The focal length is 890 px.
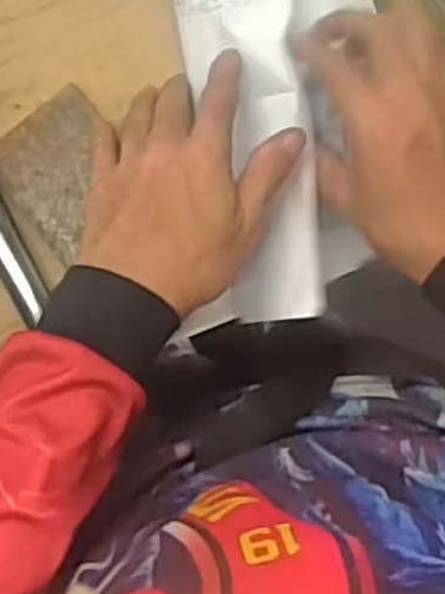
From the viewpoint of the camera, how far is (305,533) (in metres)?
0.299

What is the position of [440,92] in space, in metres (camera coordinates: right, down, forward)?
(0.135, -0.126, 0.543)

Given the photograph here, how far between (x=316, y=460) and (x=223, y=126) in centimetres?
18.7

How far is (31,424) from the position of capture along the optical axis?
0.372 metres

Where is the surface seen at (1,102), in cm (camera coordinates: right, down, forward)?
(-14.0, -12.3, 54.9)

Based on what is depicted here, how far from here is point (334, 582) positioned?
272 millimetres

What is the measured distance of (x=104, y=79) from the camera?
551mm

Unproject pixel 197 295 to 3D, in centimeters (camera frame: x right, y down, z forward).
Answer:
(-1.2, -0.1, 43.0)

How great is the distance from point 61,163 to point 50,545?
251 mm

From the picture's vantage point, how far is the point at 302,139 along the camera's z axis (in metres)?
0.474

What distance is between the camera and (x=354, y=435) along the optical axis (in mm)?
398

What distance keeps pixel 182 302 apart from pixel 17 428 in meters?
0.099

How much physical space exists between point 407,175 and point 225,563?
234mm

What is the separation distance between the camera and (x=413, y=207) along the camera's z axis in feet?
1.486

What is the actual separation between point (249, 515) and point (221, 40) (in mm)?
296

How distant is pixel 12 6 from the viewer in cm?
54.2

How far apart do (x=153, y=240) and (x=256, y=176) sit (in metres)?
0.073

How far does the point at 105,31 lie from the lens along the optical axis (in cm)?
54.6
